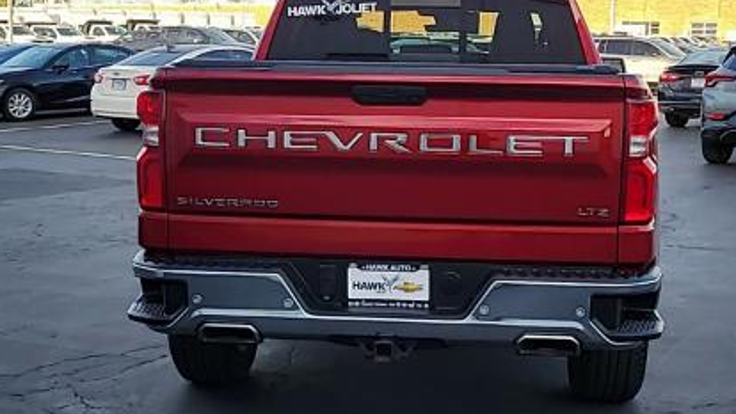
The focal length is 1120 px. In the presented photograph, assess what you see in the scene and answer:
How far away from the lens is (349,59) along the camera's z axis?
6.11 metres

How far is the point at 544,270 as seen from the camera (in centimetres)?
436

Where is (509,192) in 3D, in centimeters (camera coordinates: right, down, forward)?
(54, -5, 429)

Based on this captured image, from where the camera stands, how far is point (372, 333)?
4472mm

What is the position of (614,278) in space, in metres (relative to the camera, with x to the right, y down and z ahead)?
(0.96, 0.28, 4.35)

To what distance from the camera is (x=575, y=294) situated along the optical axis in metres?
4.30

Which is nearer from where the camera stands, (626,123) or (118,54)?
(626,123)

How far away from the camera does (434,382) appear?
5.64 m

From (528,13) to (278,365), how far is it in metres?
2.34

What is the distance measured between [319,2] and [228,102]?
195 cm

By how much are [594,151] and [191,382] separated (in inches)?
97.5

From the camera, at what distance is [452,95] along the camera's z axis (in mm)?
4258

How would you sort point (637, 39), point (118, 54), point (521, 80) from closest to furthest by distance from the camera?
1. point (521, 80)
2. point (118, 54)
3. point (637, 39)

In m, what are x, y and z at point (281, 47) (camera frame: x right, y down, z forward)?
(-0.48, -0.89, 6.24)

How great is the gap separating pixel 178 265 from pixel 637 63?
25.5 metres

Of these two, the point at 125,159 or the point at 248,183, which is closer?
the point at 248,183

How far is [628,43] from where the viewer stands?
28968mm

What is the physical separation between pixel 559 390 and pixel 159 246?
2153 mm

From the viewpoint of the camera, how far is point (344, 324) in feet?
14.7

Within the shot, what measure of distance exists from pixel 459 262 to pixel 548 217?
389mm

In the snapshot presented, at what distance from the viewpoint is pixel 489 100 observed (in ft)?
13.9

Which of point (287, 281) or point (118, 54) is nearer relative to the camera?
point (287, 281)

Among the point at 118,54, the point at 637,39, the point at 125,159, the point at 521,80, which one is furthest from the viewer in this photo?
the point at 637,39
